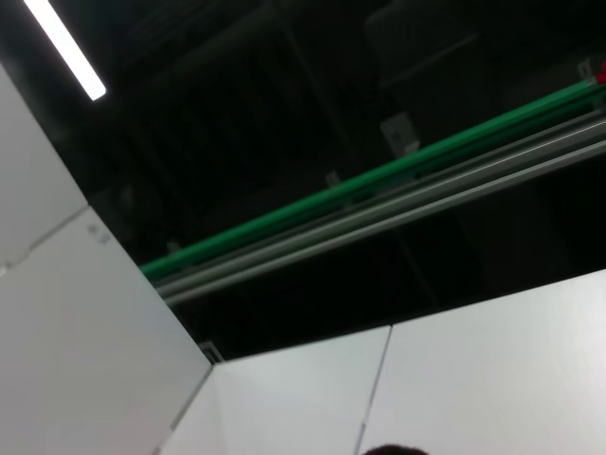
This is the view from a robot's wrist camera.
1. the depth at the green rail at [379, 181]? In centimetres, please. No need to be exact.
210 cm
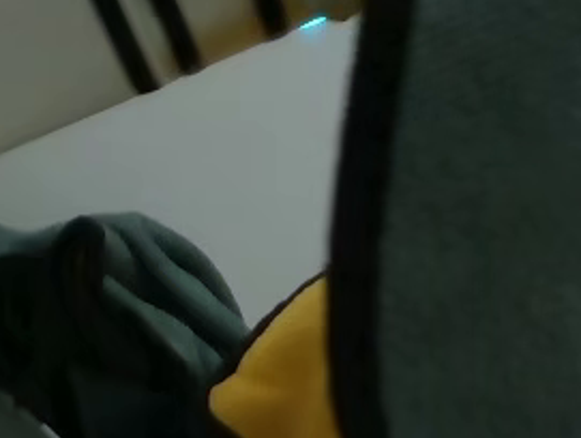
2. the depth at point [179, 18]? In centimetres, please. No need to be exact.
31 cm
